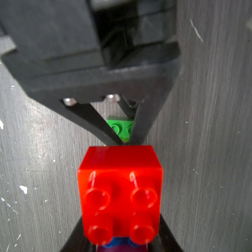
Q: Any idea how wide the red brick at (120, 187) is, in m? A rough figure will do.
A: 0.03 m
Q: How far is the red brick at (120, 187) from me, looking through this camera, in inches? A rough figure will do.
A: 2 in
